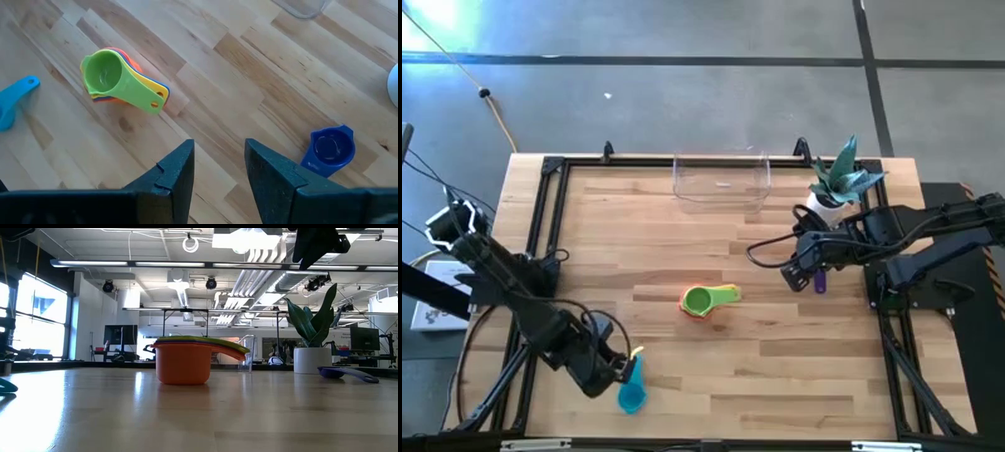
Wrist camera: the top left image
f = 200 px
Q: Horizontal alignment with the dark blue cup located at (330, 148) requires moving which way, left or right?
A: That's right.
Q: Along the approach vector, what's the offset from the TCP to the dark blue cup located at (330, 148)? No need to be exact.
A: 6 in.
